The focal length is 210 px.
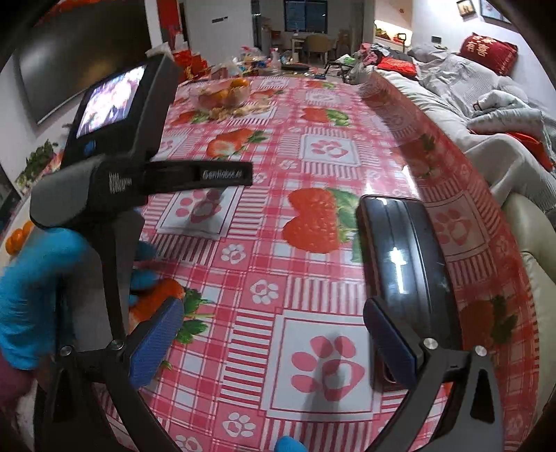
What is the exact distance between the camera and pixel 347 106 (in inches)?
14.30

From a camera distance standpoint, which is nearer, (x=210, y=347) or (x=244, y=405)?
(x=244, y=405)

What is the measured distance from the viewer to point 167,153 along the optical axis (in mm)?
273

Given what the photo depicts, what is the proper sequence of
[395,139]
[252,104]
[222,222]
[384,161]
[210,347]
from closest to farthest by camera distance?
[210,347] → [222,222] → [384,161] → [395,139] → [252,104]

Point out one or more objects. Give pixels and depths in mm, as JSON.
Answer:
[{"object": "black phone", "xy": [406, 264], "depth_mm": 140}]

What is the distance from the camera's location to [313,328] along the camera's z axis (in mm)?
130

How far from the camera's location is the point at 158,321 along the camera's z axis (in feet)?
0.27

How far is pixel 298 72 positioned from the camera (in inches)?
24.70

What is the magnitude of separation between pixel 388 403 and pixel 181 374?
13.8cm

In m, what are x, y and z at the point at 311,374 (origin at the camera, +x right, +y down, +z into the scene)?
(0.024, 0.085, 0.112)

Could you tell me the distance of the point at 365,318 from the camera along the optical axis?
0.10 meters

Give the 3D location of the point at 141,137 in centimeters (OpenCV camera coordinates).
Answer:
(-6.6, -5.1, 8.5)

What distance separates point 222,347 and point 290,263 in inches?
3.09

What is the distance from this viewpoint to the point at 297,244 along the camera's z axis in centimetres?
16.9

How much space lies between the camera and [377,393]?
0.10m

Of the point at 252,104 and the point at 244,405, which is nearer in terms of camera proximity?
the point at 244,405

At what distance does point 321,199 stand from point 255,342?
14.0cm

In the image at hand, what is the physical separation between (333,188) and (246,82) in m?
0.31
